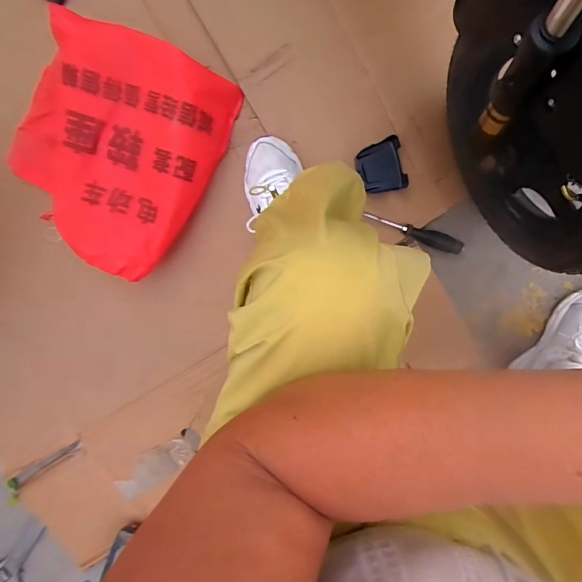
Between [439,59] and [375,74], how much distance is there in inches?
4.15

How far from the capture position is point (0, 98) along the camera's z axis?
0.783 metres

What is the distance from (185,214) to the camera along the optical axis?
2.229 feet

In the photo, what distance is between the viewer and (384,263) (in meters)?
0.245

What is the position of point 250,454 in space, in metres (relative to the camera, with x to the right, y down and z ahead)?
(-0.020, 0.082, 0.190)

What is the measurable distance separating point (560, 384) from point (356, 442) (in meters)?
0.093

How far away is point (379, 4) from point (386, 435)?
2.395 ft

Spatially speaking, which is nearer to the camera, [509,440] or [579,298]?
[509,440]

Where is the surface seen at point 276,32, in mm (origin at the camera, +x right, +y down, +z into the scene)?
(-25, -443, 657)

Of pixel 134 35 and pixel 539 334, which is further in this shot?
pixel 539 334

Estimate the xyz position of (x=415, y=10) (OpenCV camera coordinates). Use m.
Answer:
(0.207, -0.468, 0.635)

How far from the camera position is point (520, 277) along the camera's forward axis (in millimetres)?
736

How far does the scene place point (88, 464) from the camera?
826 millimetres

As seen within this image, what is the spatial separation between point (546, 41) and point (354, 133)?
37.5 centimetres

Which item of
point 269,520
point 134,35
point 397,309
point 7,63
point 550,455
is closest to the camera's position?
point 550,455

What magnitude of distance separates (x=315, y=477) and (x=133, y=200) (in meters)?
0.606

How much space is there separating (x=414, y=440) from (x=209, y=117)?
2.042 ft

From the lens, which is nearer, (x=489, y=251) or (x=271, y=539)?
(x=271, y=539)

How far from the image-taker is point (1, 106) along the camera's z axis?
77.9 cm

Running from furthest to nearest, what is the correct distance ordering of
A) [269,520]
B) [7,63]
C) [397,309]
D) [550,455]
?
1. [7,63]
2. [397,309]
3. [269,520]
4. [550,455]

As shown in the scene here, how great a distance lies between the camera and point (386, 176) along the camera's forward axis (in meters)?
0.688

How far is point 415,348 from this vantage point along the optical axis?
2.437 feet

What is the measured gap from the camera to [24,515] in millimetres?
898
